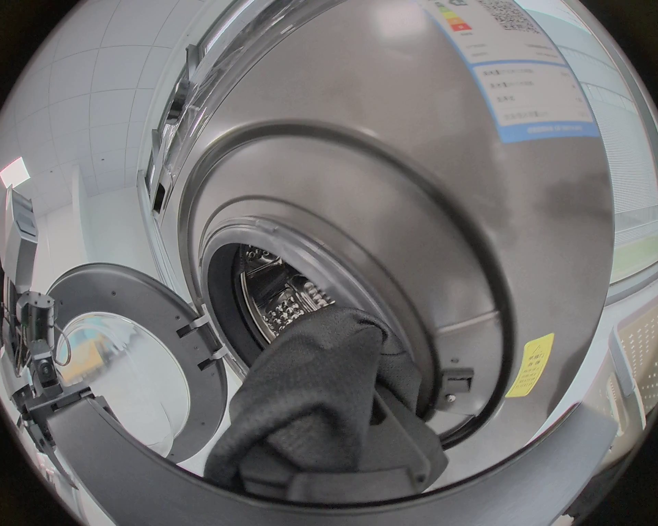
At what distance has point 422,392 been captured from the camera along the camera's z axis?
0.358 feet

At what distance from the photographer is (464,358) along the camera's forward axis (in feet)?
0.280

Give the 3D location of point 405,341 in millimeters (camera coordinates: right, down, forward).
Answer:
(49, 51, 104)

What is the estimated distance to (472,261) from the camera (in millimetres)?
69

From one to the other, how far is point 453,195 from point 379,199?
0.034 meters

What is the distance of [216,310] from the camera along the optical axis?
10.42 inches

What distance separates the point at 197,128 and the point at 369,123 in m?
0.171

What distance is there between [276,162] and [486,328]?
0.159m

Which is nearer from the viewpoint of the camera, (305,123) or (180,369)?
(305,123)

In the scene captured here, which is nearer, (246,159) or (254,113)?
(254,113)

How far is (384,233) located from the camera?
89mm

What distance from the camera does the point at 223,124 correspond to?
0.351 feet

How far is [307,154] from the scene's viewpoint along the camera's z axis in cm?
9.1

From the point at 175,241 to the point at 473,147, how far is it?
15.09 inches

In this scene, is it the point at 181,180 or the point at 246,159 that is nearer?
the point at 246,159

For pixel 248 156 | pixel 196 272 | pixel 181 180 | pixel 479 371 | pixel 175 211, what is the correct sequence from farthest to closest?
pixel 196 272 > pixel 175 211 > pixel 181 180 > pixel 248 156 > pixel 479 371

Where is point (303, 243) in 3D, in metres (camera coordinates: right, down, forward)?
(-0.017, -0.013, 0.116)

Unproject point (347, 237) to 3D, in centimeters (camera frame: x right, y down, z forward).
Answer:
(1.1, -1.5, 10.3)

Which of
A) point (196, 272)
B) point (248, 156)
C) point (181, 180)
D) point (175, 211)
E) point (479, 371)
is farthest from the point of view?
point (196, 272)

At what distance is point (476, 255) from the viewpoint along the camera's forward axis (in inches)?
2.62

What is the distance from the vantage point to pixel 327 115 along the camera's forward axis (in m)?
0.075

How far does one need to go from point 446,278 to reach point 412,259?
20 millimetres

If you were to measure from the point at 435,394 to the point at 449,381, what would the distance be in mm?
20
